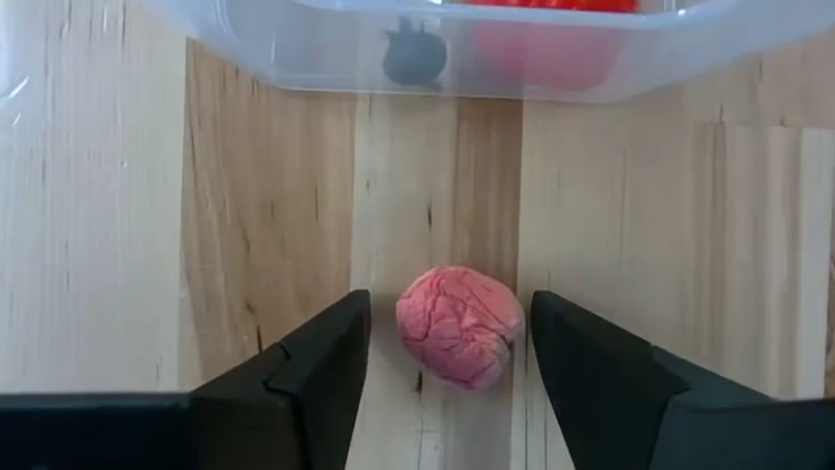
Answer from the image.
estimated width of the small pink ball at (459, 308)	3 cm
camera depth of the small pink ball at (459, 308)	9 cm
